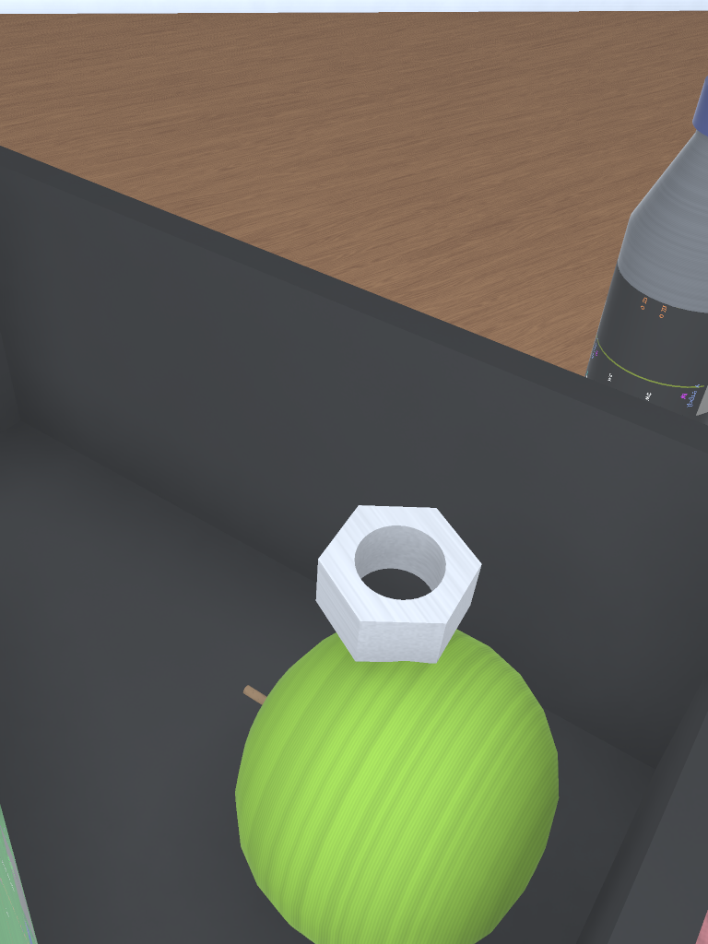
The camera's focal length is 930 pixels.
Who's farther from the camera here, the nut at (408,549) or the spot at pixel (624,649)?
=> spot at pixel (624,649)
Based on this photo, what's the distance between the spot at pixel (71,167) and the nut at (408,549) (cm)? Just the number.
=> 213.1
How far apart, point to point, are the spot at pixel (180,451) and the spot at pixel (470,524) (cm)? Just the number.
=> 11.8
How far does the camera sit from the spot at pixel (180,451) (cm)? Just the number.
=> 33.5
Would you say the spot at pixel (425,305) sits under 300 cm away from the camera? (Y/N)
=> Y
